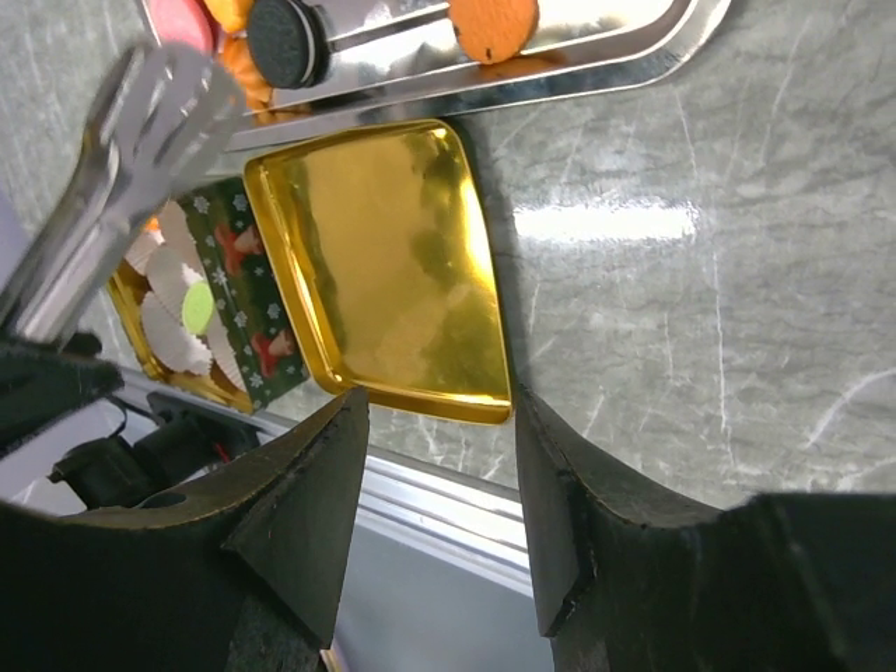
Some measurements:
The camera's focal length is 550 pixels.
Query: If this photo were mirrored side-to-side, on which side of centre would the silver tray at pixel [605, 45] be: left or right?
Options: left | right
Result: left
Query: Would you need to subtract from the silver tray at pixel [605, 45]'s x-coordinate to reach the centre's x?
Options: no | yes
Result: yes
